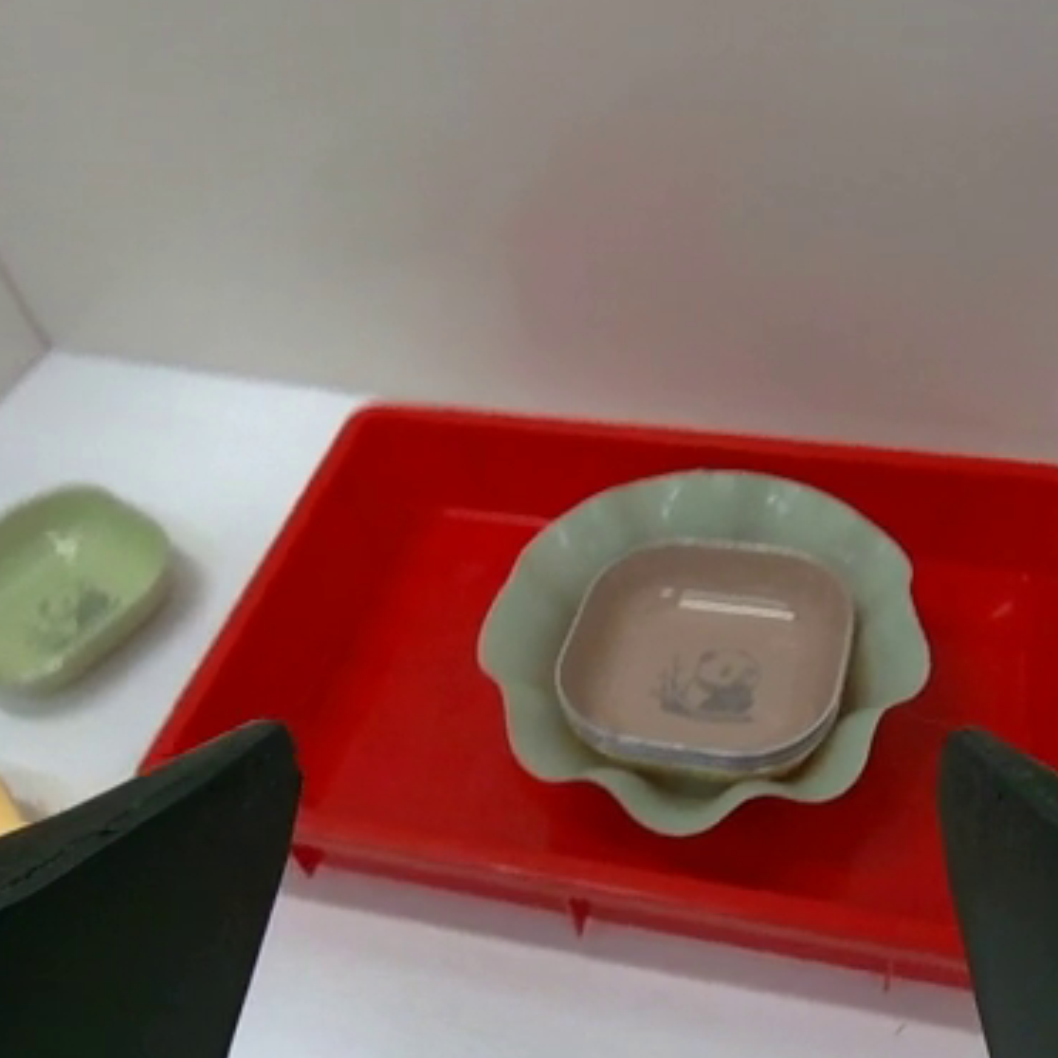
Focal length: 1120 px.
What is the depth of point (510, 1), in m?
0.552
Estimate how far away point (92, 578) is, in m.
0.720
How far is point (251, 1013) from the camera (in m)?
0.526
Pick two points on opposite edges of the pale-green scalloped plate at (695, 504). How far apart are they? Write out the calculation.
Actual span ≈ 21.1 cm
Opposite edges: (505, 697), (911, 596)
Apparent span = sqrt((911 - 505)^2 + (697 - 596)^2) = 418 px
